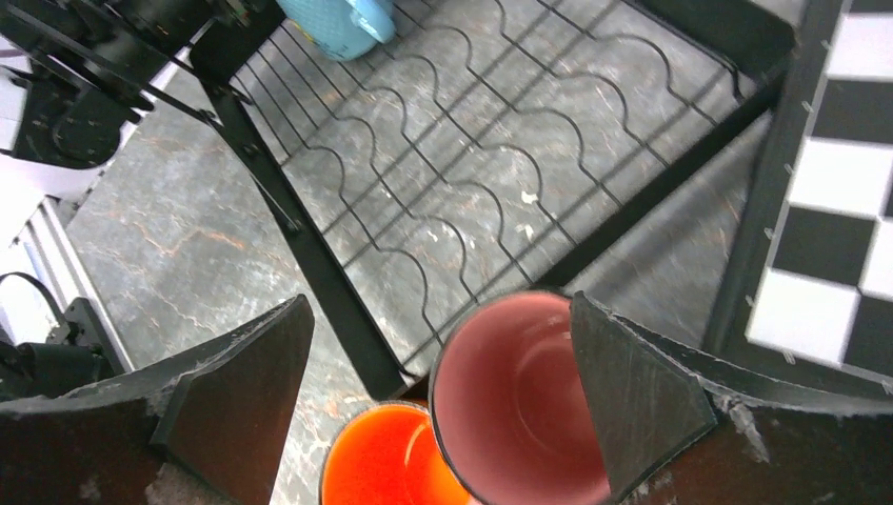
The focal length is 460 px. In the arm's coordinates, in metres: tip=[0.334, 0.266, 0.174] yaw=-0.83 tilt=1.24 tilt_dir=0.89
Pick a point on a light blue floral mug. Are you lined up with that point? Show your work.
Light blue floral mug: pixel (345, 25)
Where the gripper would land, going straight down: (496, 331)
Offset right in the image ≈ -0.128 m
Offset up in the image ≈ 0.260 m
Image right, in the arm's axes = (cos(yaw), sin(yaw)) = (cos(-0.83), sin(-0.83)) = (0.675, -0.738)
Image up, in the arm's axes = (-sin(yaw), cos(yaw)) = (0.738, 0.675)
Move = offset right * image right + offset up * image up = -0.128 * (0.675, -0.738) + 0.260 * (0.738, 0.675) = (0.105, 0.270) m
New position = tip + move = (0.334, 0.266) + (0.105, 0.270) = (0.439, 0.536) m
Distance to move = sqrt(0.105^2 + 0.270^2) = 0.290 m
Lined up (within 0.02 m)? 0.290 >= 0.02, so no
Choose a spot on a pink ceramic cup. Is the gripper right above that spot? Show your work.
Pink ceramic cup: pixel (510, 410)
Where the gripper would land, going straight down: (496, 331)
Offset right in the image ≈ -0.010 m (as if seen from straight overhead; perspective puts the point's pixel right of the landing spot)
Offset up in the image ≈ -0.035 m
Image right, in the arm's axes = (cos(yaw), sin(yaw)) = (cos(-0.83), sin(-0.83)) = (0.675, -0.738)
Image up, in the arm's axes = (-sin(yaw), cos(yaw)) = (0.738, 0.675)
Move = offset right * image right + offset up * image up = -0.010 * (0.675, -0.738) + (-0.035) * (0.738, 0.675) = (-0.033, -0.016) m
New position = tip + move = (0.334, 0.266) + (-0.033, -0.016) = (0.301, 0.250) m
Distance to move = sqrt((-0.033)^2 + (-0.016)^2) = 0.037 m
Lined up (within 0.02 m)? 0.037 >= 0.02, so no
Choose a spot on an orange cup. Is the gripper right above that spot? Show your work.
Orange cup: pixel (385, 468)
Where the gripper would land, going straight down: (496, 331)
Offset right in the image ≈ -0.085 m
Offset up in the image ≈ -0.067 m
Image right, in the arm's axes = (cos(yaw), sin(yaw)) = (cos(-0.83), sin(-0.83)) = (0.675, -0.738)
Image up, in the arm's axes = (-sin(yaw), cos(yaw)) = (0.738, 0.675)
Move = offset right * image right + offset up * image up = -0.085 * (0.675, -0.738) + (-0.067) * (0.738, 0.675) = (-0.107, 0.018) m
New position = tip + move = (0.334, 0.266) + (-0.107, 0.018) = (0.227, 0.284) m
Distance to move = sqrt((-0.107)^2 + 0.018^2) = 0.109 m
Lined up (within 0.02 m)? 0.109 >= 0.02, so no
